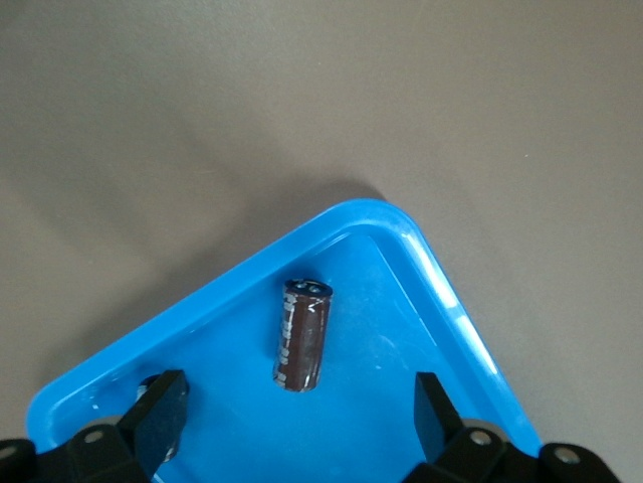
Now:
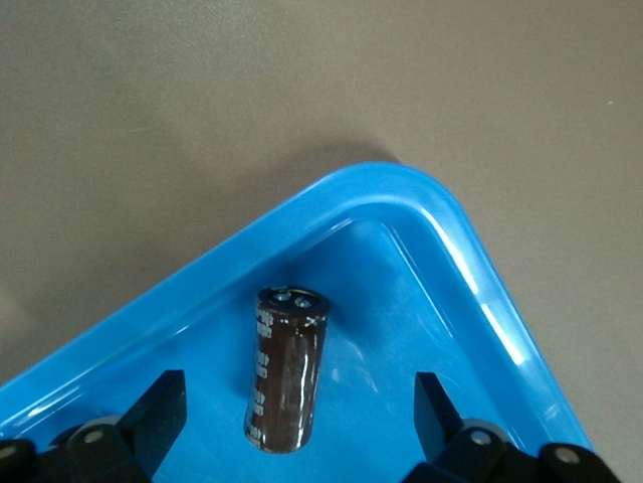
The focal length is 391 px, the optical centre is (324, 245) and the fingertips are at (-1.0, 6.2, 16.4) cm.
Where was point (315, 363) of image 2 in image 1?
[322, 329]
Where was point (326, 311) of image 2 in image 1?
[330, 295]
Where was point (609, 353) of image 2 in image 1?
[532, 331]
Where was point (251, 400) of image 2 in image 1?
[278, 355]
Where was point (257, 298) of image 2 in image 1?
[284, 285]
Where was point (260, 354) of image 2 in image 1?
[286, 323]
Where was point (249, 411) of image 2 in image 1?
[277, 362]
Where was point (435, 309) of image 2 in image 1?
[405, 295]
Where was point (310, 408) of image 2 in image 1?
[319, 360]
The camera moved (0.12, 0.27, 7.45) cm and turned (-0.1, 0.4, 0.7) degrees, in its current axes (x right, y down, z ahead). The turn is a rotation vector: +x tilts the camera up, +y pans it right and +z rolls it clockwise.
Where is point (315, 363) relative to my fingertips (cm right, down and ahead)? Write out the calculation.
In image 1: (322, 329)
Lens distortion: small
With the camera's turn undone = (322, 329) rotated by (0.1, -0.4, -0.7) degrees = (320, 328)
Disparity in y = 328 - 363 = -35 px
Pixels from centre = 328 - 245 = 83 px
Depth = (focal length * move down - pixels from centre * move ahead) / disparity = (391 * 0.27 - 83 * 7.45) / (-35) = (105.57 - 618.35) / (-35) = -512.78 / (-35) = 14.7 cm
Right of the camera = (x - centre x) * depth / focal length = (315 - 324) * 14.7 / 391 = -0.3 cm
Down from the camera = (y - centre y) * depth / focal length = (363 - 245) * 14.7 / 391 = 4.4 cm
From the fingertips = (right, down, depth) - fingertips = (-0.3, 4.4, 14.7) - (-1.0, 6.2, 16.4) = (0.7, -1.8, -1.7) cm
Is that point where the fingertips would close? no
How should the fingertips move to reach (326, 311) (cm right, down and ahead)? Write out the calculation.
In image 1: (330, 295)
Lens distortion: small
With the camera's turn undone = (330, 295) rotated by (0.1, -0.4, -0.7) degrees = (328, 294)
Disparity in y = 294 - 311 = -17 px
Pixels from centre = 294 - 245 = 49 px
Depth = (focal length * move down - pixels from centre * move ahead) / disparity = (391 * 0.27 - 49 * 7.45) / (-17) = (105.57 - 365.05) / (-17) = -259.48 / (-17) = 15.3 cm
Right of the camera = (x - centre x) * depth / focal length = (326 - 324) * 15.3 / 391 = 0.1 cm
Down from the camera = (y - centre y) * depth / focal length = (311 - 245) * 15.3 / 391 = 2.6 cm
From the fingertips = (right, down, depth) - fingertips = (0.1, 2.6, 15.3) - (-1.0, 6.2, 16.4) = (1.1, -3.6, -1.1) cm
Is that point where the fingertips would close? no
